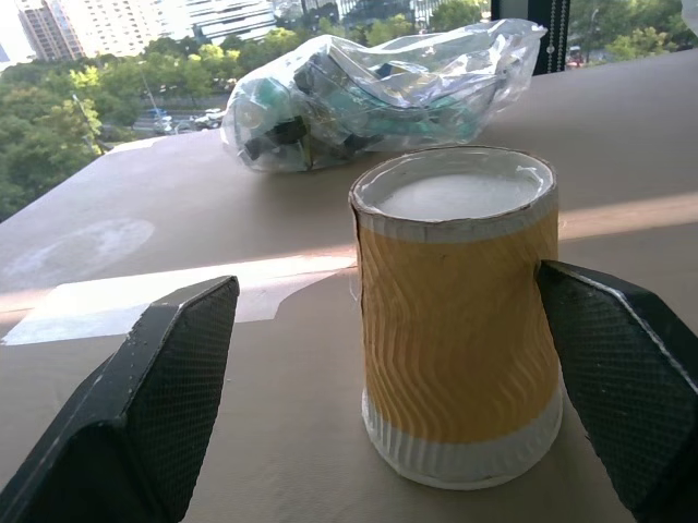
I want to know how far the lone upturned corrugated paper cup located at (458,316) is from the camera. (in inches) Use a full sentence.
The distance between the lens and the lone upturned corrugated paper cup located at (458,316) is 4.2 inches.

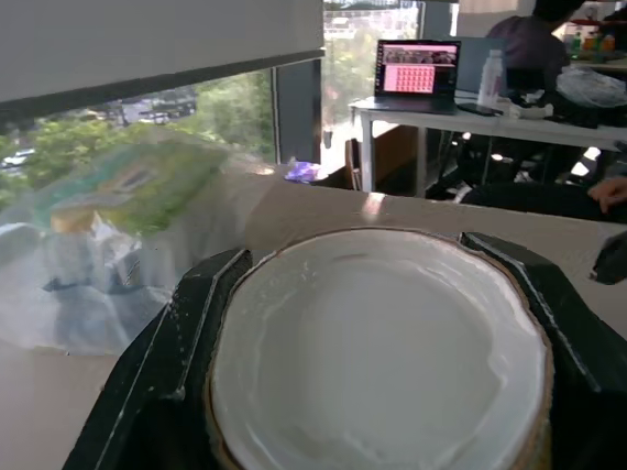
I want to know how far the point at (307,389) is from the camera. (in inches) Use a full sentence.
The distance between the lens and the point at (307,389) is 2.6 inches.

